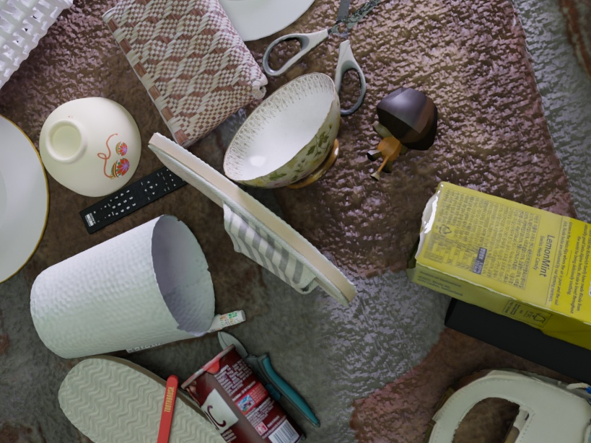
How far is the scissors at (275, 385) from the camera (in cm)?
73.2
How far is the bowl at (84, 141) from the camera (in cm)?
75.1
